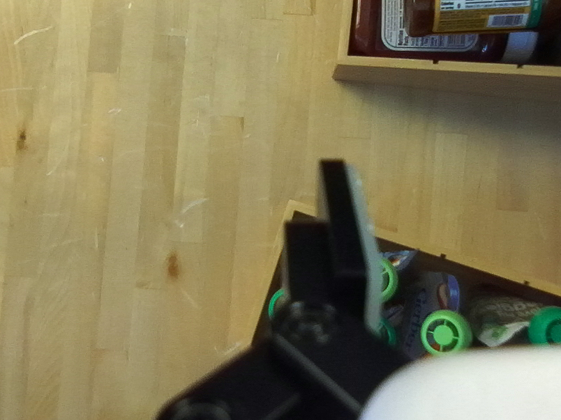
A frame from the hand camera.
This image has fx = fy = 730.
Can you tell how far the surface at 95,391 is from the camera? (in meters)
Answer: In camera coordinates, the surface at 95,391 has a depth of 0.635 meters.
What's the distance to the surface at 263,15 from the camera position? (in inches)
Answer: Measured from the camera, the surface at 263,15 is 25.2 inches away.
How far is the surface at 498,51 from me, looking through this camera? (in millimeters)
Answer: Measured from the camera, the surface at 498,51 is 562 millimeters away.
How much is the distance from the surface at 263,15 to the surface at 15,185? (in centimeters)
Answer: The 3D distance between the surface at 263,15 and the surface at 15,185 comes to 26.4 centimeters.
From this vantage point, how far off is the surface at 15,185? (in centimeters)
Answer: The z-distance from the camera to the surface at 15,185 is 63.5 centimeters.
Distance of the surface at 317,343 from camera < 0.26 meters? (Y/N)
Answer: Y.
